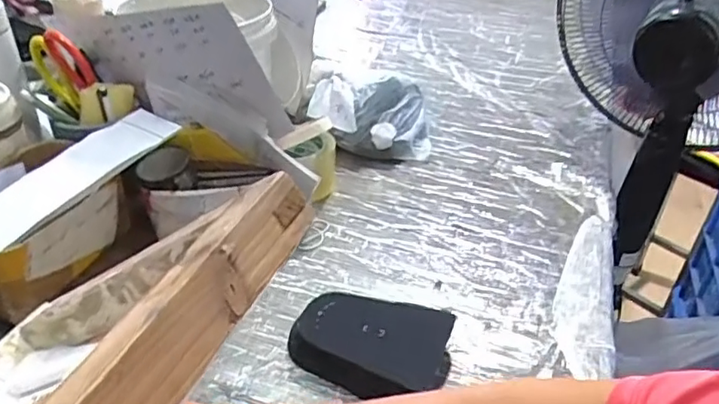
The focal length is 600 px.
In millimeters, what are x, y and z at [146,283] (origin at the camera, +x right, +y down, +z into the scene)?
(-123, 47, 343)

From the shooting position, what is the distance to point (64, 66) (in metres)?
0.708

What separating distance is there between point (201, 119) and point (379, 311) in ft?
1.011

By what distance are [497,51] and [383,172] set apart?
20.82 inches

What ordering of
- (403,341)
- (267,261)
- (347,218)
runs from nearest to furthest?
(267,261), (403,341), (347,218)

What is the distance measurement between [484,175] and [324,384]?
406mm

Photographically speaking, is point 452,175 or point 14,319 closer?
point 14,319

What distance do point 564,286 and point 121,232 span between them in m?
0.513

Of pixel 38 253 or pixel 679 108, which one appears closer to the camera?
pixel 38 253

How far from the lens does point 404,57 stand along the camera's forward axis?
1.147 meters

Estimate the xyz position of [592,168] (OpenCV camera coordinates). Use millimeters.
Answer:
(328, -47, 841)

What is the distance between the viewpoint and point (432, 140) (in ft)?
2.919

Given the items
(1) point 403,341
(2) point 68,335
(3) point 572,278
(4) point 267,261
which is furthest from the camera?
(3) point 572,278

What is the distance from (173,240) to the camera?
1.059 ft

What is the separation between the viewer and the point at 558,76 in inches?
43.32

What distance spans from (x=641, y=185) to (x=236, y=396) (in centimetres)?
63.1

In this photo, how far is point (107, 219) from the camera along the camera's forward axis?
26.09 inches

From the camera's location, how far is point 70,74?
2.347 feet

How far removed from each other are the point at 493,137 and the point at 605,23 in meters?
0.322

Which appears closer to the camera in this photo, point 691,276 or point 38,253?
point 38,253

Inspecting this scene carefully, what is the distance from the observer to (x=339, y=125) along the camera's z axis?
2.747 feet

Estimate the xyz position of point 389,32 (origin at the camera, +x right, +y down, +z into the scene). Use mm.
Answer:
(66, -378, 1330)

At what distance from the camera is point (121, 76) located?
748mm
